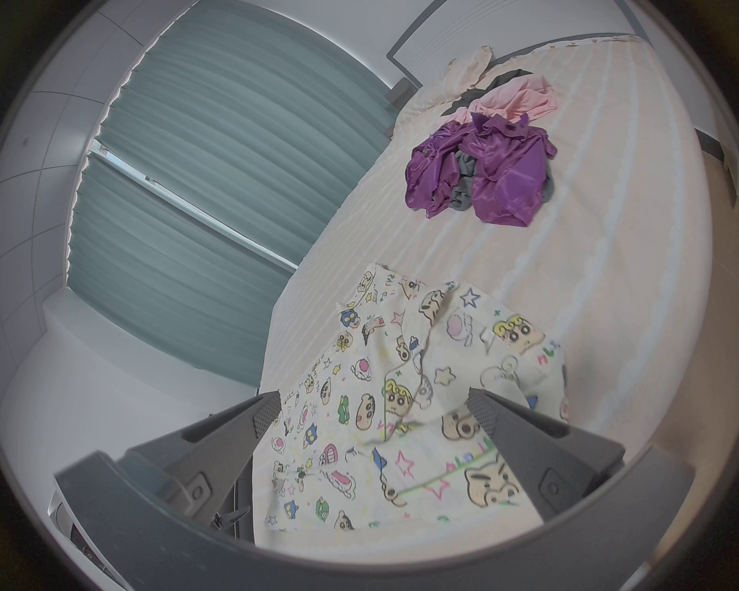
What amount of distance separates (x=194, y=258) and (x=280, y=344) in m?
1.338

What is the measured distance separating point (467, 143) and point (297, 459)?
654 mm

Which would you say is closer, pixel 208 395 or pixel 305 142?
pixel 305 142

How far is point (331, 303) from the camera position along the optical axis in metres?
0.565

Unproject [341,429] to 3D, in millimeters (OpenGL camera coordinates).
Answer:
(-45, -217, -285)

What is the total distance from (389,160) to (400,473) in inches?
43.95

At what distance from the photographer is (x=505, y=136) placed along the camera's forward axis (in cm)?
20.1

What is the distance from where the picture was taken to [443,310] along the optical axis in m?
0.244

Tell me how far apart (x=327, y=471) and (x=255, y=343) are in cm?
200.7

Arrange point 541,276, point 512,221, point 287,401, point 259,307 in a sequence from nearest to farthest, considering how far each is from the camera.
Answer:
1. point 541,276
2. point 512,221
3. point 287,401
4. point 259,307

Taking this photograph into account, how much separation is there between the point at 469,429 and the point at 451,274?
20.1 cm

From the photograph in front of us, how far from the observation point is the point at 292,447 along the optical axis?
358 millimetres

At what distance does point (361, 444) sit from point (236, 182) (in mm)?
1757

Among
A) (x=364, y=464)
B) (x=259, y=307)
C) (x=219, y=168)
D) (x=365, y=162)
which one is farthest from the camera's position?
(x=259, y=307)

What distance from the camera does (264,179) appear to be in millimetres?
1281

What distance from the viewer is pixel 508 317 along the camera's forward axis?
0.172 metres

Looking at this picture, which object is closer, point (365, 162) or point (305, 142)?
point (305, 142)

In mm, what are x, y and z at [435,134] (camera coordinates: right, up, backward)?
(154, 377, -373)

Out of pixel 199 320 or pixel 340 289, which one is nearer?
pixel 340 289

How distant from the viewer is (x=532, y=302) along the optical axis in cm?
16.6

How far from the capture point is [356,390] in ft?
0.987

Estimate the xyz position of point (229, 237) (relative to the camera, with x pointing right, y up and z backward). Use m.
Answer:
(-1.115, 0.462, -1.349)

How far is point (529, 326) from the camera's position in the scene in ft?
0.506
